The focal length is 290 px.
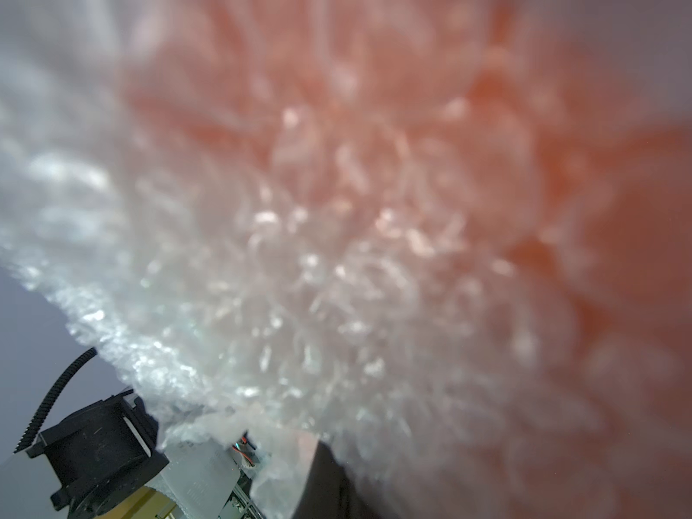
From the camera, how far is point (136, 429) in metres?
0.290

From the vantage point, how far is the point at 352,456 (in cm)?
7.3

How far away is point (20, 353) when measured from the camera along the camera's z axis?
0.484 metres

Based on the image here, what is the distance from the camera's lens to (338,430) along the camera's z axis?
74 mm

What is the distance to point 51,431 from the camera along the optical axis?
9.93 inches

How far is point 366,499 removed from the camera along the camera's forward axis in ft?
0.199

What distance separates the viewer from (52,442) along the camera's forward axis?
24.8cm

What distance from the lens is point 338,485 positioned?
6.4 centimetres

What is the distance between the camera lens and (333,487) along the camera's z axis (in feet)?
0.209
